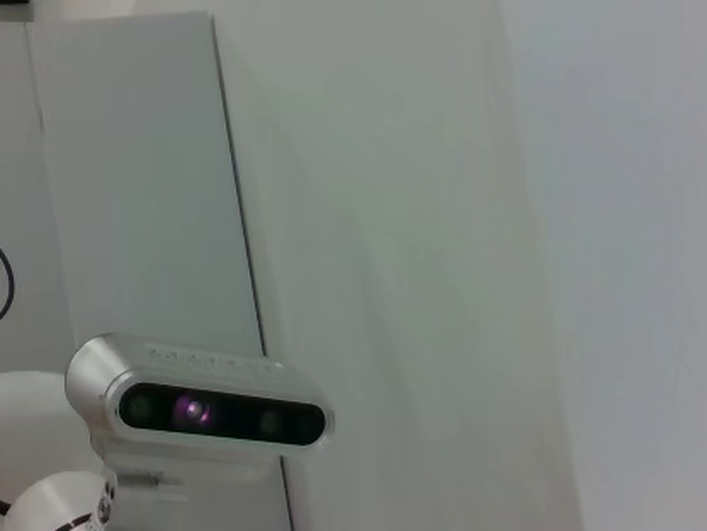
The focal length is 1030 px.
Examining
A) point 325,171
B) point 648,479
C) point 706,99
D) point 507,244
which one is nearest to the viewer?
point 706,99

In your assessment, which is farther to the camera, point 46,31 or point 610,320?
point 46,31

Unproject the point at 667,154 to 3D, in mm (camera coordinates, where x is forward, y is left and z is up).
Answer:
(716, -215, 76)

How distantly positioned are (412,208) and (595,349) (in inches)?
24.91

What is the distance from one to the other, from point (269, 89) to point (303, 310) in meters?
0.402

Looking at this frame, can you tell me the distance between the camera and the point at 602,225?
79.2cm

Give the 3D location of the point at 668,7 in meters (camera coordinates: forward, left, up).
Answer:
(0.696, -0.209, 0.171)

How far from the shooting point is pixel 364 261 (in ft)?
5.239

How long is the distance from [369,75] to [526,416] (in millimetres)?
551

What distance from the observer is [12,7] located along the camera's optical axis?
4083 mm

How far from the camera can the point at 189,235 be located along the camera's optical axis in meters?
2.034

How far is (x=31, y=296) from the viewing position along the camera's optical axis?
189.3 centimetres

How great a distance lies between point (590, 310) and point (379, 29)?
28.91 inches

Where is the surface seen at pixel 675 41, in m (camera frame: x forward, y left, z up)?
(0.694, -0.213, 0.148)

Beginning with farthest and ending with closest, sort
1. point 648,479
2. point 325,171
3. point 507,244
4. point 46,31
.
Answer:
point 46,31, point 325,171, point 507,244, point 648,479

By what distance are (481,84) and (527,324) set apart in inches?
11.35

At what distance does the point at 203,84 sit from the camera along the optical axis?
205.1 centimetres

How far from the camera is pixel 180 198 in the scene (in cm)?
202.8

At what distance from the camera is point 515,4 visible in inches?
33.69

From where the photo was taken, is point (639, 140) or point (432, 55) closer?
point (639, 140)

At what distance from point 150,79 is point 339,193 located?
0.575m

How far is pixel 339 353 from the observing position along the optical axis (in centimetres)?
174.3
